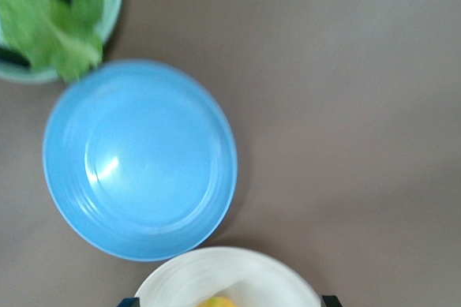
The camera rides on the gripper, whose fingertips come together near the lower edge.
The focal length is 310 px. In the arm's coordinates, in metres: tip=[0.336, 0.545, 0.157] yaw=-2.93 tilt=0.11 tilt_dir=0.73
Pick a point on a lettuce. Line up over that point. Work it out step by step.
Lettuce: at (52, 31)
Spot straight below the gripper: (255, 220)
Gap right in the image ≈ -0.179 m
Gap up in the image ≈ 0.184 m
Image right, in the arm's axes = (cos(yaw), sin(yaw)) = (cos(-2.93), sin(-2.93)) = (-0.978, -0.210)
Image up, in the arm's axes = (-sin(yaw), cos(yaw)) = (0.210, -0.978)
Move = gap right × image right + gap up × image up = -0.179 × (-0.978, -0.210) + 0.184 × (0.210, -0.978) = (0.214, -0.142) m
New position = tip + move = (0.336, 0.545) + (0.214, -0.142) = (0.550, 0.403) m
Length of the move = √(0.214² + (-0.142)²) = 0.257 m
Lined up before moving (within 0.02 m)? 0.257 ≥ 0.02, so no
